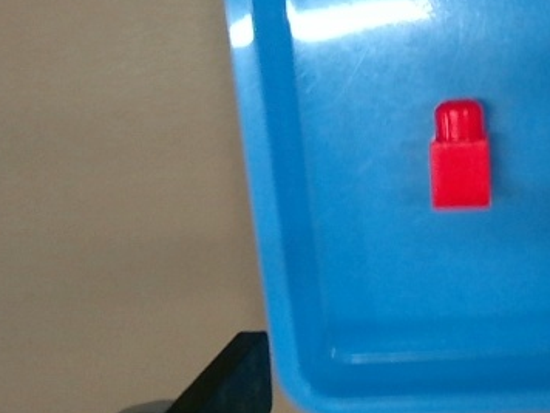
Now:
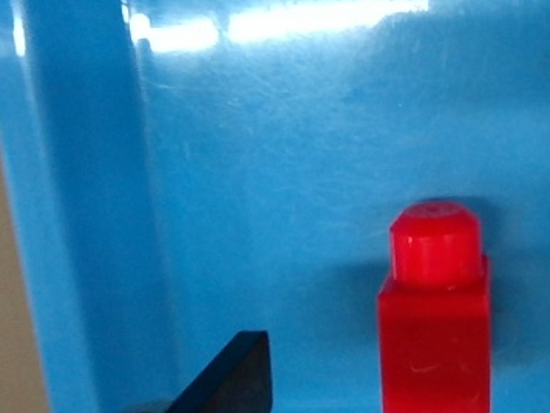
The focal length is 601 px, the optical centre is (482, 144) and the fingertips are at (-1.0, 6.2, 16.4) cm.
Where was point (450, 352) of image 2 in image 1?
[467, 172]
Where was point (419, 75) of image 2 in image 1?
[448, 30]
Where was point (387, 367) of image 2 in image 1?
[434, 181]
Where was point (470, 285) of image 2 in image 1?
[477, 137]
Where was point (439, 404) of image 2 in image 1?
[463, 200]
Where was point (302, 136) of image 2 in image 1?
[383, 66]
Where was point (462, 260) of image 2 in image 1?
[473, 125]
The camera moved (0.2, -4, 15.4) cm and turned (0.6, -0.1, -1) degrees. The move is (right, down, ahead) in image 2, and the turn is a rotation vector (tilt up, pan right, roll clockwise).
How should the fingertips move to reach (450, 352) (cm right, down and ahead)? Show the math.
In image 1: (467, 172)
Lens distortion: small
Without the rotation = (467, 172) rotated by (-0.6, 0.1, 1) degrees = (468, 178)
Shift in y = 178 - 352 = -174 px
Pixels from centre = 178 - 144 = 34 px
Depth = (focal length * move down - pixels from centre * move ahead) / shift = (601 * (-4) - 34 * 15.4) / (-174) = (-2404 - 523.6) / (-174) = -2927.6 / (-174) = 16.8 cm
Right of the camera = (x - centre x) * depth / focal length = (450 - 482) * 16.8 / 601 = -0.9 cm
Down from the camera = (y - centre y) * depth / focal length = (352 - 144) * 16.8 / 601 = 5.8 cm
Offset = (right, down, depth) - fingertips = (-0.9, 5.8, 16.8) - (-1.0, 6.2, 16.4) = (0.1, -0.4, 0.4) cm
Between the fingers? yes
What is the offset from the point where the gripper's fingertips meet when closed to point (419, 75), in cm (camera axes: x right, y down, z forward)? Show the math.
In image 1: (448, 30)
Lens distortion: small
Without the rotation = (448, 30) rotated by (-0.6, 0.1, 1) degrees = (451, 36)
Shift in y = 36 - 75 = -39 px
Pixels from centre = 36 - 144 = -108 px
Depth = (focal length * move down - pixels from centre * move ahead) / shift = (601 * (-4) - (-108) * 15.4) / (-39) = (-2404 - (-1663.2)) / (-39) = -740.8 / (-39) = 19.0 cm
Right of the camera = (x - centre x) * depth / focal length = (419 - 482) * 19.0 / 601 = -2.0 cm
Down from the camera = (y - centre y) * depth / focal length = (75 - 144) * 19.0 / 601 = -2.2 cm
Offset = (right, down, depth) - fingertips = (-2.0, -2.2, 19.0) - (-1.0, 6.2, 16.4) = (-1.0, -8.4, 2.6) cm
Between the fingers? no
